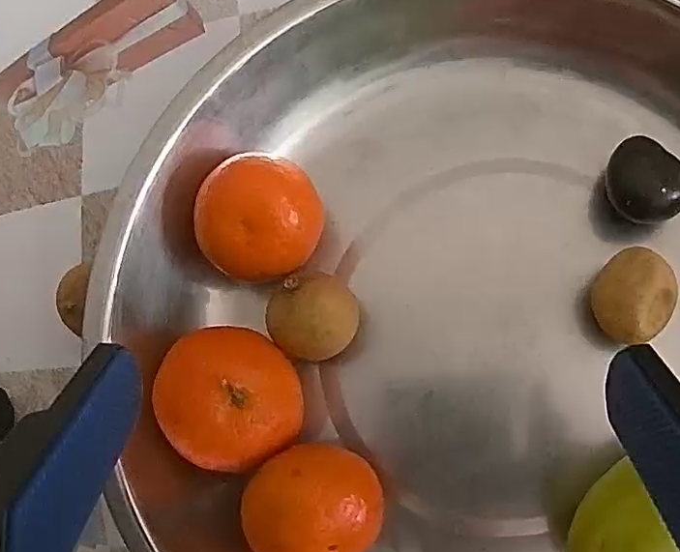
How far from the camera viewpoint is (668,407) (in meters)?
0.09

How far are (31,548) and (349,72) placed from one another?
161mm

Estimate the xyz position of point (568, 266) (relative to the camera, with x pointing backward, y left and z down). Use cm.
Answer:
(-17.1, -6.9, -0.2)

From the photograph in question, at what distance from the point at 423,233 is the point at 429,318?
26 millimetres

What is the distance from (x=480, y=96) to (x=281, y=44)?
2.64 inches

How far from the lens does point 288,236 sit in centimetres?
16.0

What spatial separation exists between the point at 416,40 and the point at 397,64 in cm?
1.0

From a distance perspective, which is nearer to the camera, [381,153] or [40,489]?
[40,489]

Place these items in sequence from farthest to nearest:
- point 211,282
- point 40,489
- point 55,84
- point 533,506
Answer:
point 55,84 → point 211,282 → point 533,506 → point 40,489

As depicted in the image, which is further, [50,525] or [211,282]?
[211,282]

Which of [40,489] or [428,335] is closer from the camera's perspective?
[40,489]

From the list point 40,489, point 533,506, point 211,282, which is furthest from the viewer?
point 211,282

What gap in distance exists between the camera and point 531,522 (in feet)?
0.51

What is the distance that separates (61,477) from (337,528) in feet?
0.24

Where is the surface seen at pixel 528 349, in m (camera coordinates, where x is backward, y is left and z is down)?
(-0.168, -0.055, 0.023)

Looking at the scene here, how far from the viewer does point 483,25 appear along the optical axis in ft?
0.58

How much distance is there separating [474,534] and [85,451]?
0.11 meters

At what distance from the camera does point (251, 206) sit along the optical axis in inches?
6.19

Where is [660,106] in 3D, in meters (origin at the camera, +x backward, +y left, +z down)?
(-0.170, -0.106, -0.053)

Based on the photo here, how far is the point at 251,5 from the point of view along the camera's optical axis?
0.21 m

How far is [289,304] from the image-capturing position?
6.22 inches

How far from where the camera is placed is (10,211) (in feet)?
0.68

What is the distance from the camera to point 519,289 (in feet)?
0.56
